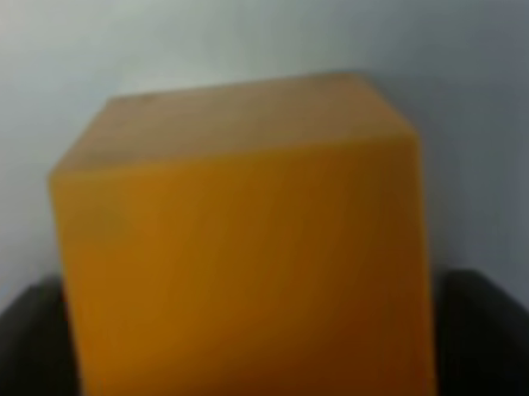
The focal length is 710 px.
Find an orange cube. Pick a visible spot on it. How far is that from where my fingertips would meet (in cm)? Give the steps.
Where the fingertips would meet: at (245, 319), depth ≈ 12.0 cm
Orange cube: at (241, 237), depth ≈ 8.8 cm
Ahead = object depth - fingertip depth = 8.8 - 12.0 = -3.2 cm
Right of the fingertips ≈ -0.2 cm
Down from the fingertips ≈ -1.8 cm
Straight-line distance = sqrt(ahead^2 + right^2 + down^2) = sqrt((-3.2)^2 + (-0.2)^2 + (-1.8)^2) = 3.7 cm
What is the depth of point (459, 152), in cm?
11.8
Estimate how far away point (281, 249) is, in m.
0.09
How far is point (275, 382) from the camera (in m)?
0.09
